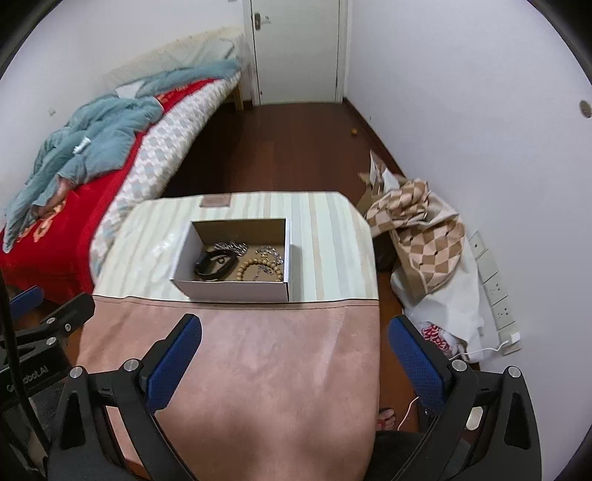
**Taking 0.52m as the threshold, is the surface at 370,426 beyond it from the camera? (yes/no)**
No

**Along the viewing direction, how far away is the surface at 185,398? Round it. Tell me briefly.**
About 0.27m.

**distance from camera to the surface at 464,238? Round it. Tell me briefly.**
I'd say 0.60m.

